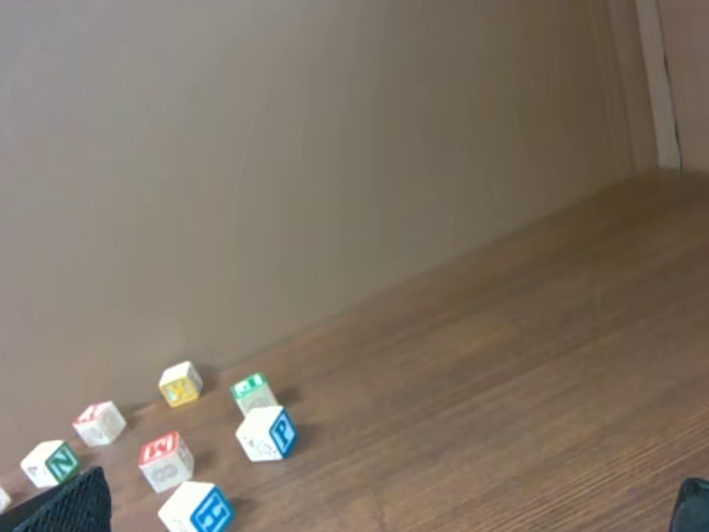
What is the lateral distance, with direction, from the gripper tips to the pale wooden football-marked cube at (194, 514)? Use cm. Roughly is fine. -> left 13
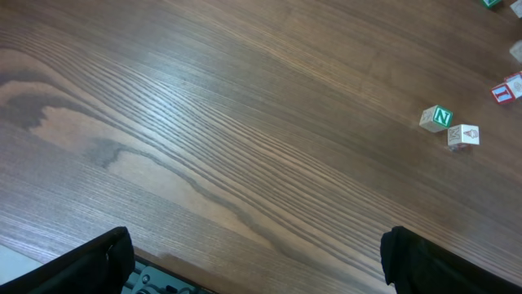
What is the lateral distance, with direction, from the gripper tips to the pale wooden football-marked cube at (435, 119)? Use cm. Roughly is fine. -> right 27
